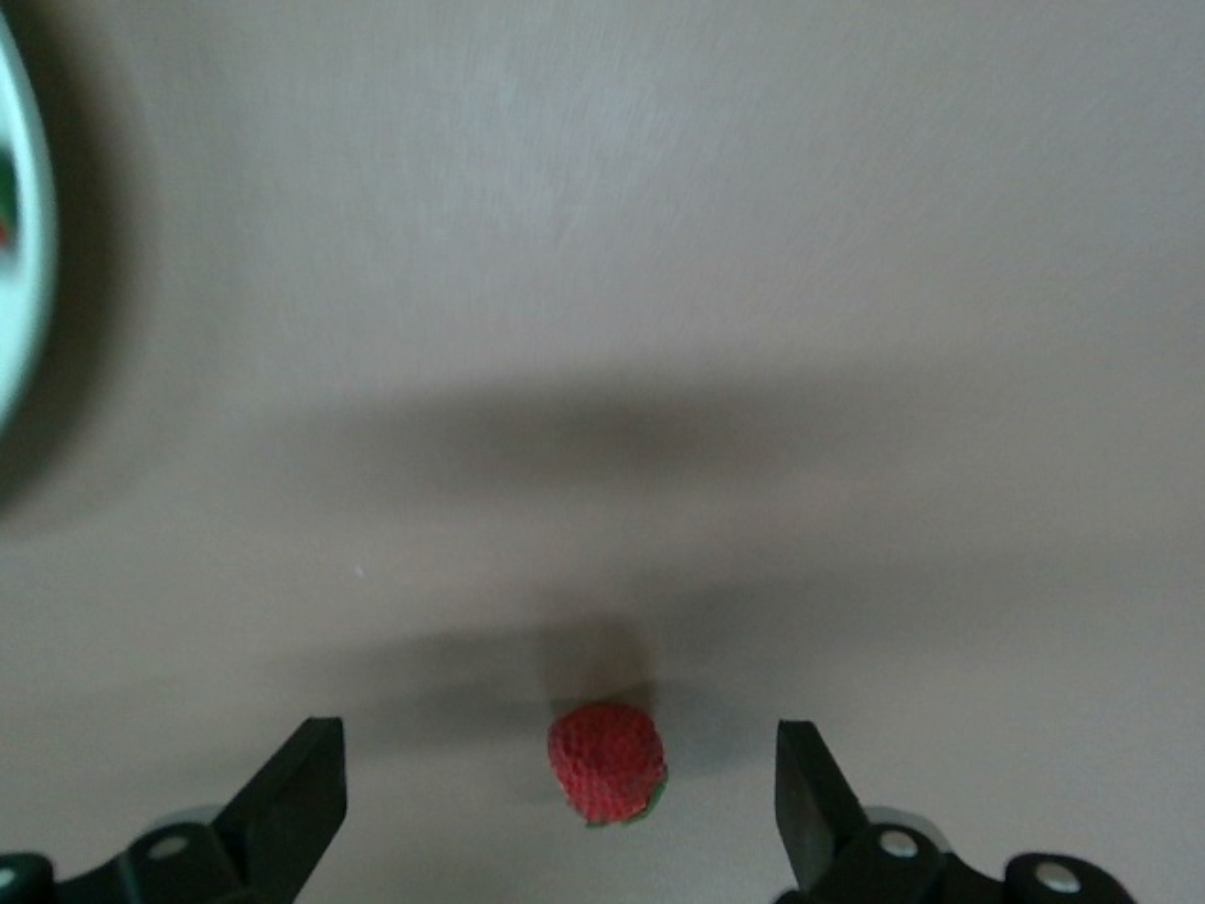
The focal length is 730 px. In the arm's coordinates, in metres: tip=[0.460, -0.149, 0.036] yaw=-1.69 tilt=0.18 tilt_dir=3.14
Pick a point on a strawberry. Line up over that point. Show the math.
Strawberry: pixel (605, 748)
Going straight down, the gripper lands at: (568, 639)
Gap right in the picture ≈ 0.010 m
Gap up in the picture ≈ -0.022 m
Picture right, in the arm's axes = (cos(yaw), sin(yaw)) = (cos(-1.69), sin(-1.69)) = (-0.119, -0.993)
Picture up, in the arm's axes = (-sin(yaw), cos(yaw)) = (0.993, -0.119)
Move = gap right × picture right + gap up × picture up = 0.010 × (-0.119, -0.993) + (-0.022) × (0.993, -0.119) = (-0.023, -0.007) m
Goal = tip + move = (0.460, -0.149) + (-0.023, -0.007) = (0.437, -0.156) m
Distance to move = √((-0.023)² + (-0.007)²) = 0.024 m
Already lined up (within 0.02 m)? 0.024 ≥ 0.02, so no
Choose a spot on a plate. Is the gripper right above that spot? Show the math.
Plate: pixel (27, 334)
Going straight down, the gripper lands at: (568, 639)
Gap right in the picture ≈ -0.120 m
Gap up in the picture ≈ 0.090 m
Picture right, in the arm's axes = (cos(yaw), sin(yaw)) = (cos(-1.69), sin(-1.69)) = (-0.119, -0.993)
Picture up, in the arm's axes = (-sin(yaw), cos(yaw)) = (0.993, -0.119)
Move = gap right × picture right + gap up × picture up = -0.120 × (-0.119, -0.993) + 0.090 × (0.993, -0.119) = (0.104, 0.108) m
Goal = tip + move = (0.460, -0.149) + (0.104, 0.108) = (0.564, -0.041) m
Distance to move = √(0.104² + 0.108²) = 0.150 m
Lined up (within 0.02 m)? 0.150 ≥ 0.02, so no
